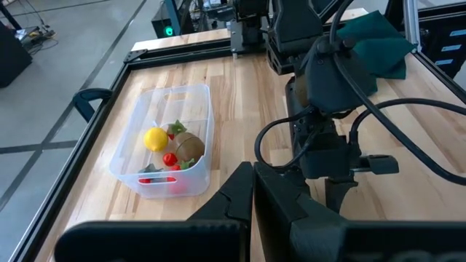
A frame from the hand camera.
Is the lemon narrower than 2 centimeters or not? Format: JSON
Answer: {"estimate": false}
Given the location of the brown fruit seen at <190, 146>, what camera-frame translation (left/right, up/down, forward/back) would bring the lemon seen at <156, 137> to it? Measure in centimetres. Round it. Count right and down and forward as positive. Format: JSON
Answer: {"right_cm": 6, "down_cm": 2, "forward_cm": -2}
